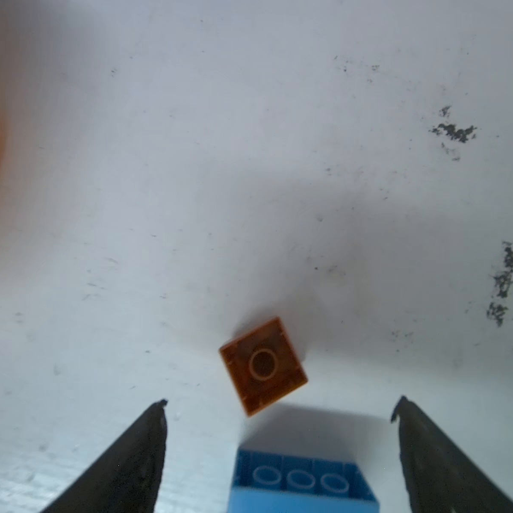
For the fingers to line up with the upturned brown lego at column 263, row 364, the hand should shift 1 centimetre left.
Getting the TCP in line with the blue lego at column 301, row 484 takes 1 centimetre right and 7 centimetres down.
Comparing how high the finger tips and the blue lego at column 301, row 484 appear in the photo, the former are higher.
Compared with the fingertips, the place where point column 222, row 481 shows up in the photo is lower.
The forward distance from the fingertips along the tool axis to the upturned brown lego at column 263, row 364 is 4 centimetres.
